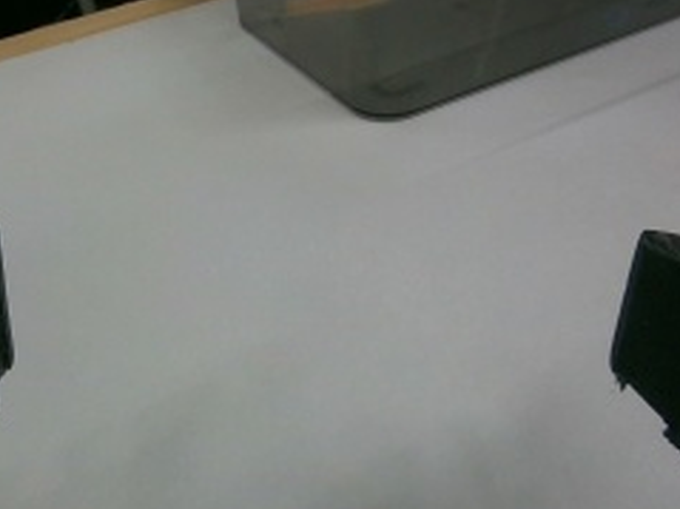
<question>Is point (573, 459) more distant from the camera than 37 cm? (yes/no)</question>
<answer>No.</answer>
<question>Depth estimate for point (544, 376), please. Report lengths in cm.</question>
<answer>18 cm.</answer>
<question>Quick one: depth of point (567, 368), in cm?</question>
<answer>18 cm.</answer>
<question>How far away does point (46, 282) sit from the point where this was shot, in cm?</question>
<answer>21 cm.</answer>
